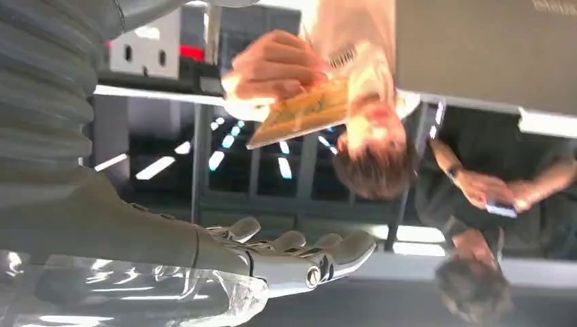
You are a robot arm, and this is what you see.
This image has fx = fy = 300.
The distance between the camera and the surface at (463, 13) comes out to twenty-eight centimetres.
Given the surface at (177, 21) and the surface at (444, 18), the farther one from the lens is the surface at (177, 21).
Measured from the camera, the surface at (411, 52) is twenty-six centimetres away.
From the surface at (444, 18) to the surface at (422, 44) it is four centimetres.
